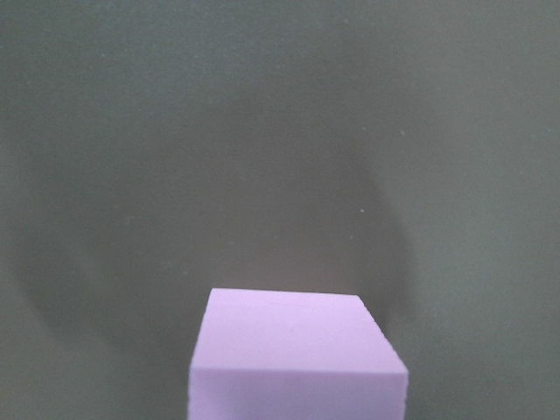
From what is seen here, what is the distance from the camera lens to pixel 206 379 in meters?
0.108

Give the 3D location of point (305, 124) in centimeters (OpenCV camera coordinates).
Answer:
(1.1, -3.4, 16.6)

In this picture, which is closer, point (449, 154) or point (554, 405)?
point (449, 154)

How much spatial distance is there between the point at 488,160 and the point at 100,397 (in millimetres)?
199

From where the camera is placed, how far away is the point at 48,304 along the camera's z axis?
0.169m

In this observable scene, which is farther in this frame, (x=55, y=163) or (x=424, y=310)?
(x=424, y=310)

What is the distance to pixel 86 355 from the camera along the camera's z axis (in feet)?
0.570

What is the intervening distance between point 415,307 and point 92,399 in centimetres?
14.9

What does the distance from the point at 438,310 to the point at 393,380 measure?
3.21 inches

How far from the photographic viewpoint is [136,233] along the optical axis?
0.549 feet

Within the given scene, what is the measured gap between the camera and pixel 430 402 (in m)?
0.192

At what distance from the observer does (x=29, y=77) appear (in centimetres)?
15.4

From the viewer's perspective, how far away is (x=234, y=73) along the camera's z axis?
16.0 centimetres

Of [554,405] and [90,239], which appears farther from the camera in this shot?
[554,405]

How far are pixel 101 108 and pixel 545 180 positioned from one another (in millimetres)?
191

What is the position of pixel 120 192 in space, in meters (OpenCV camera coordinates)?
(-0.065, -0.006, 0.164)

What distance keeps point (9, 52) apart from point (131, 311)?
113mm

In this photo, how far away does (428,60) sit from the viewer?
6.53 inches

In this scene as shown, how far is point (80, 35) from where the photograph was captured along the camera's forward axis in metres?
0.153

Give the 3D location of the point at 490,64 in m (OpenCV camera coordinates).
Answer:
(0.088, -0.060, 0.168)

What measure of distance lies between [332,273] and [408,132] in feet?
0.224
